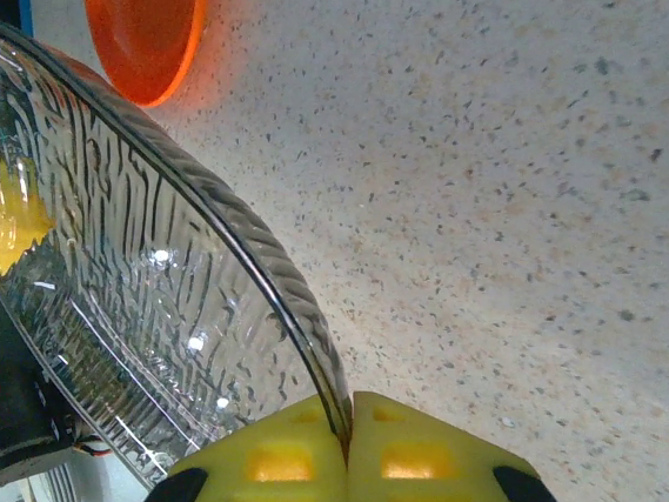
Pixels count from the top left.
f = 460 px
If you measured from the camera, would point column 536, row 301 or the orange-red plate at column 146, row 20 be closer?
point column 536, row 301

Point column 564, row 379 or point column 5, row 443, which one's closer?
point column 564, row 379

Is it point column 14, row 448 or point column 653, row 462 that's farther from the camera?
point column 14, row 448

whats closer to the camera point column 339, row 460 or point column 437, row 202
point column 339, row 460

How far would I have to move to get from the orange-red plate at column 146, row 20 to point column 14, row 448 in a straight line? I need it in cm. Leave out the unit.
30.9

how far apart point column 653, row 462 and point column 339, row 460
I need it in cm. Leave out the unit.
13.0

